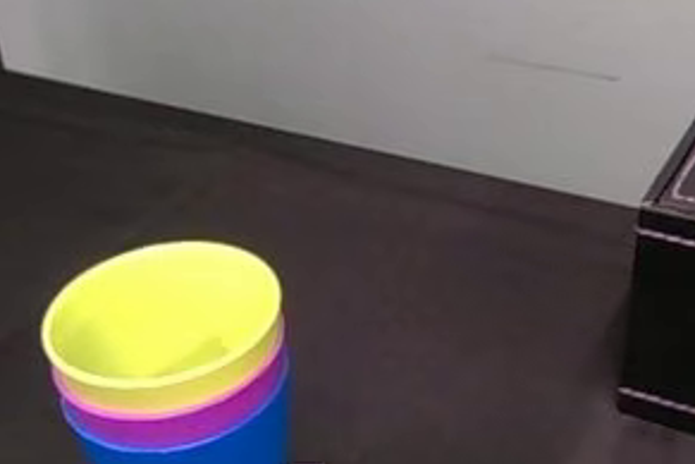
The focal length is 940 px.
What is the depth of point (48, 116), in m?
0.596
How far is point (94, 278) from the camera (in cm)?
27.1
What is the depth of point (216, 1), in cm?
90.2
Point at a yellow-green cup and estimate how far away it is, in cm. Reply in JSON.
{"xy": [158, 328], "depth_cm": 28.9}
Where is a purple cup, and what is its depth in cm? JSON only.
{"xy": [197, 424], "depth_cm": 24.2}
